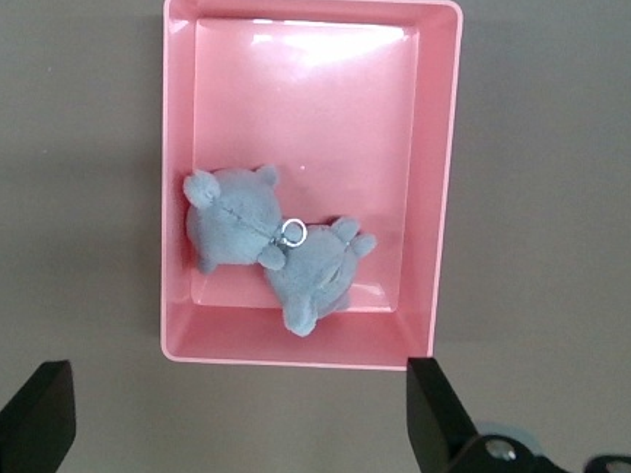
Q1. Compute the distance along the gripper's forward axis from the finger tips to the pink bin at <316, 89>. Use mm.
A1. approximately 407 mm

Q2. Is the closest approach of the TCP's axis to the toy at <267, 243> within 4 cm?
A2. no

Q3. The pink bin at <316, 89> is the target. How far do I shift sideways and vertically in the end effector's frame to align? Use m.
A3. 0.054 m right and 0.085 m up

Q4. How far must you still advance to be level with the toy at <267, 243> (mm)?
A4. approximately 357 mm

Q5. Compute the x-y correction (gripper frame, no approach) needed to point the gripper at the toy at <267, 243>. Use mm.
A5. 5 mm right and 56 mm down

